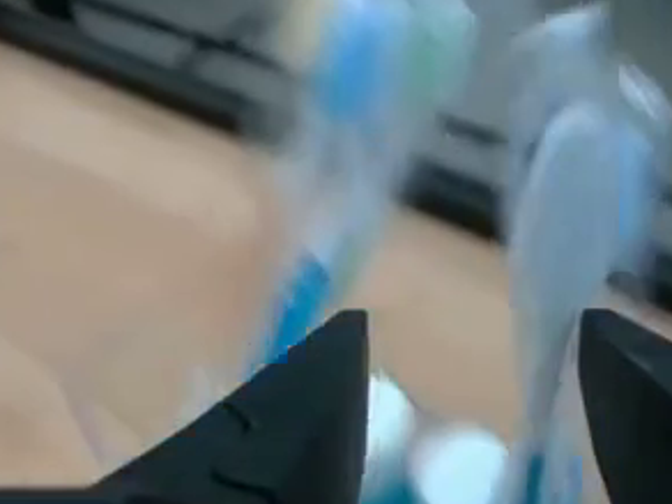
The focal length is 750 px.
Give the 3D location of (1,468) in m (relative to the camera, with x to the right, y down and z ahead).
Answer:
(-0.120, 0.077, 0.283)

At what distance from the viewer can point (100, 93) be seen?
1.540 feet

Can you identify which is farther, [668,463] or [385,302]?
[385,302]

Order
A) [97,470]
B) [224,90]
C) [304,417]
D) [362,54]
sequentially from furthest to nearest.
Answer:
[224,90]
[97,470]
[362,54]
[304,417]

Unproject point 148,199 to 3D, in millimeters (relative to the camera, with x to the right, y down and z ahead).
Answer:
(-95, -28, 390)

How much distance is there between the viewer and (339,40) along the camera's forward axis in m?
0.151

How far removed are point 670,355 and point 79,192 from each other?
359 mm

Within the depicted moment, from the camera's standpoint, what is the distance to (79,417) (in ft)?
0.973

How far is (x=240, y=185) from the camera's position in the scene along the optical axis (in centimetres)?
39.3

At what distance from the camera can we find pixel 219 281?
344 millimetres

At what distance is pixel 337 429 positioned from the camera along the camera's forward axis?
0.263 ft

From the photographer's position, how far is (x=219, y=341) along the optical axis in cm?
31.8

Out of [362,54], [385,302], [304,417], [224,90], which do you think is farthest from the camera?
[224,90]

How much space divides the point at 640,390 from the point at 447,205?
10.75 inches

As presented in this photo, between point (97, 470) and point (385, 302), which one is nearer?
point (97, 470)

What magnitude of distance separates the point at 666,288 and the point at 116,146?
0.980ft

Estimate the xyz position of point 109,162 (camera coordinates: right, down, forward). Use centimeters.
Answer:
(-12.2, -5.0, 41.6)

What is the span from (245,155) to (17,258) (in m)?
0.124

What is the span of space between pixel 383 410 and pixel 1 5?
0.482m

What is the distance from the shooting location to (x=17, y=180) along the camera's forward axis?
1.343ft

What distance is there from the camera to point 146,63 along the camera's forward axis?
0.465 metres

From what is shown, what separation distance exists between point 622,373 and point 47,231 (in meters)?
0.340

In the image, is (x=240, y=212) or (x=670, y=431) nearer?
(x=670, y=431)
